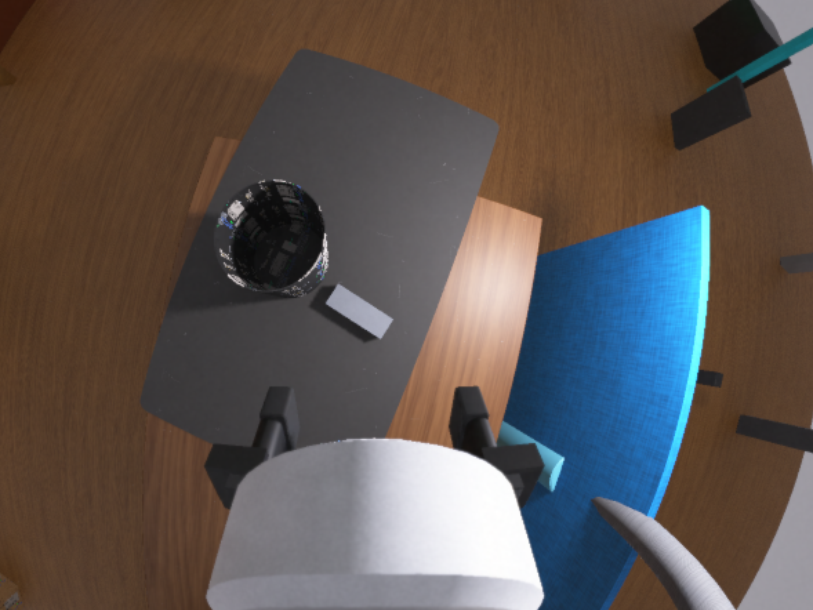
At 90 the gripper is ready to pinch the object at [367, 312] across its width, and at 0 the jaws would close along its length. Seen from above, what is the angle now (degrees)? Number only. 33
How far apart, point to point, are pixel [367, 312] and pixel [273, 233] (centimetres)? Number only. 17.8
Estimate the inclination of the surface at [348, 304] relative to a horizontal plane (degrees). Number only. 0
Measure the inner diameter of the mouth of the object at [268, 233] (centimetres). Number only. 11.2
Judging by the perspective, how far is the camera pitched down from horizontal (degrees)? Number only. 79
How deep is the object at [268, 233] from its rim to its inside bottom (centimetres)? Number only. 16.9
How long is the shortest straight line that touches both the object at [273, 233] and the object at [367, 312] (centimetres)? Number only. 2.3
